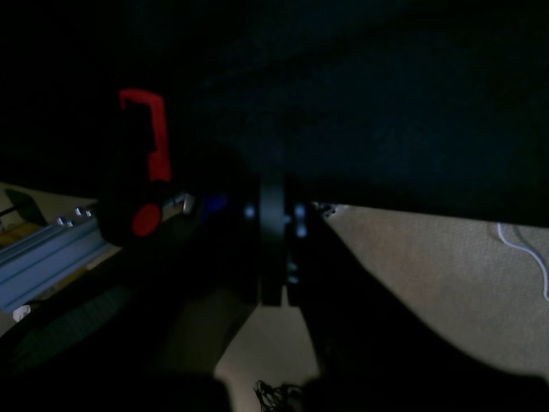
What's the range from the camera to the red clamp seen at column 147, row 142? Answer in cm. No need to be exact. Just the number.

19

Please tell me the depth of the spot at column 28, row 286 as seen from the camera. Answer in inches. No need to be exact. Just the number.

16

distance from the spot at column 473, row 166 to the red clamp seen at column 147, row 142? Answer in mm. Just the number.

168

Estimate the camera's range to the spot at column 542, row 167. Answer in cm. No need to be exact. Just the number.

10

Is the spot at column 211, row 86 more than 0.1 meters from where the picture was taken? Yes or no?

Yes

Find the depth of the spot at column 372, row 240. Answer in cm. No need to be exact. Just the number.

103

